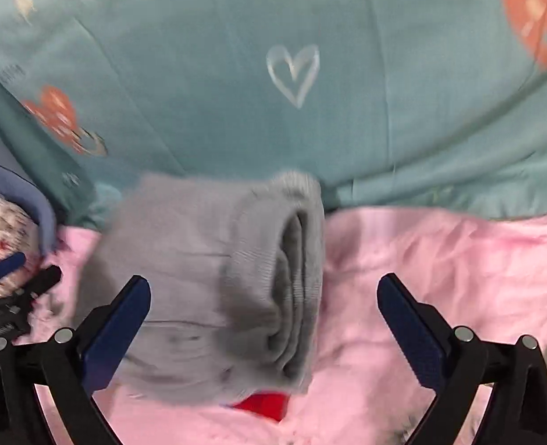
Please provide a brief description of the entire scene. A folded grey cloth item lies on pink patterned fabric, with a small piece of something red showing beneath it. Behind it is teal fabric decorated with a white heart outline and orange-red motifs. Two dark-padded gripper fingers extend into view from the lower part of the image.
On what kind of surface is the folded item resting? It is resting on a pink fabric surface with a faint pattern.
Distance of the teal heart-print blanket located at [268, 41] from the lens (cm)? 17.6 cm
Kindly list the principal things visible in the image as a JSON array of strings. ["folded grey cloth item", "pink patterned fabric", "teal fabric with heart motif", "red item partly hidden under the grey cloth", "two gripper fingers with dark pads"]
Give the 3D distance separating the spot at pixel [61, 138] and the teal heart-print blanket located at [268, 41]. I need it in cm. 35.1 cm
